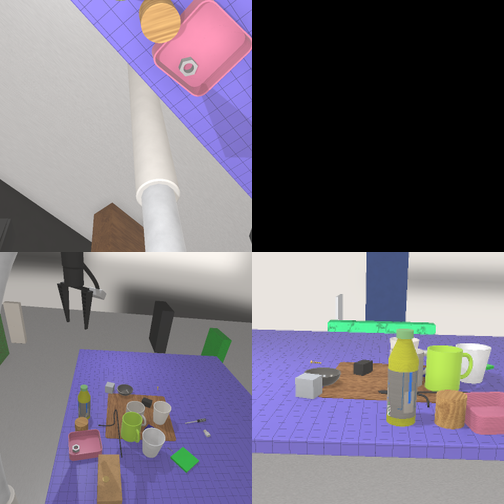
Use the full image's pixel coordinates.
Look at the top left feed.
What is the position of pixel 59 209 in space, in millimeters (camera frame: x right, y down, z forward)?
(-392, 488, 1964)

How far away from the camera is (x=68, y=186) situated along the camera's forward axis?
187.2 cm

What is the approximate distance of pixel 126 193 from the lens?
190.8cm

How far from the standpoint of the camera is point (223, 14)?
50.5 centimetres

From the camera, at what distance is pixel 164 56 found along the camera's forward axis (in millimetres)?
539

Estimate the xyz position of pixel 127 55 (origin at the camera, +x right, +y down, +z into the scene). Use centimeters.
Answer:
(0.3, -11.3, 54.0)

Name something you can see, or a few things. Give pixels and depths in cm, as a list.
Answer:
- cylinder (159,18): 45.6 cm
- tray (203,46): 53.2 cm
- nut (191,70): 54.5 cm

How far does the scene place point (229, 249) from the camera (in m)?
2.199

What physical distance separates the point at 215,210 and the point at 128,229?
0.536 meters

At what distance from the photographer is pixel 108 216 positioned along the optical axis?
1872 mm

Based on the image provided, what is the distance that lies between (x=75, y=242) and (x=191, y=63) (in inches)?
67.60

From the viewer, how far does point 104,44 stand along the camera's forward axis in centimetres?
144.0

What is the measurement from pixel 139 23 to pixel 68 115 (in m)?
1.154

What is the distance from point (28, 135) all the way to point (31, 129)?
0.040 meters

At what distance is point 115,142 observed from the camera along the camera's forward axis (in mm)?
1715
